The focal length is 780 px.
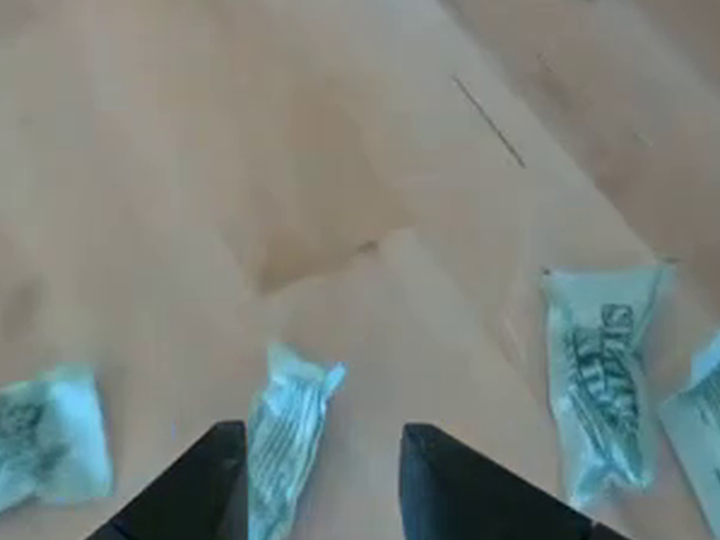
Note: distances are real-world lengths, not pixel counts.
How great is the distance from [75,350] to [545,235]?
0.396 ft

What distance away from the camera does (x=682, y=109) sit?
8.65 inches

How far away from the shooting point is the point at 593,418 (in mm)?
176

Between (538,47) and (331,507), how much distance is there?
14.0 cm

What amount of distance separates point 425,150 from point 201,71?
0.070 metres

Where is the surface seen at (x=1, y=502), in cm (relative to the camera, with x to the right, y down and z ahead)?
(-8.1, 5.3, 16.5)

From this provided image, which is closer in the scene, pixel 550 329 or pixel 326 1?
pixel 550 329

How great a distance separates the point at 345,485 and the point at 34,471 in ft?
0.234

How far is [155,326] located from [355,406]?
5.4cm

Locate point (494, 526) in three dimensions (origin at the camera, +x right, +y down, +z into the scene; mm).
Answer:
(13, 25, 75)

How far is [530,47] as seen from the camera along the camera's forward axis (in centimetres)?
23.0

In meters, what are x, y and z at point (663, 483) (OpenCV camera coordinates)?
(0.064, 0.046, 0.174)

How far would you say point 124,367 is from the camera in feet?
0.610

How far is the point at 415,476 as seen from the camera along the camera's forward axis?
0.316ft

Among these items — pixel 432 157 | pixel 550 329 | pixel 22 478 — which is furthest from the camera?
pixel 432 157

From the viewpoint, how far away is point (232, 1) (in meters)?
0.241

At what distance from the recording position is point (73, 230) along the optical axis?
20.4 cm

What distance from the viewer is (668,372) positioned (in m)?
0.186

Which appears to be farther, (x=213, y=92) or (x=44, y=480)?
(x=213, y=92)

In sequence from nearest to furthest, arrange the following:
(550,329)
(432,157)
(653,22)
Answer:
(550,329), (432,157), (653,22)

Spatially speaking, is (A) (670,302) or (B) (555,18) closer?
(A) (670,302)

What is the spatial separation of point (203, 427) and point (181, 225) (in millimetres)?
56

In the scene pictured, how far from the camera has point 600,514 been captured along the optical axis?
0.559 feet
